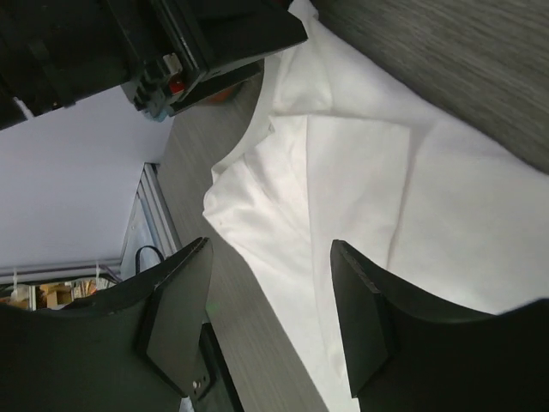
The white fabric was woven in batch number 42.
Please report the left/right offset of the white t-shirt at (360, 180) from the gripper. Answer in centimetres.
right 5.9
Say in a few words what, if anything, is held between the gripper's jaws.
Nothing is held
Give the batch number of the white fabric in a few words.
Batch number 42
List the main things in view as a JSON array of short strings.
["white fabric", "black gripper jaws", "black robotic device", "grey wood-grain surface", "pale wall", "metal frame"]
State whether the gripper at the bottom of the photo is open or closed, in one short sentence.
The gripper is open.
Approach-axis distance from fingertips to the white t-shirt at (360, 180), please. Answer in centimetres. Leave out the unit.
7.3
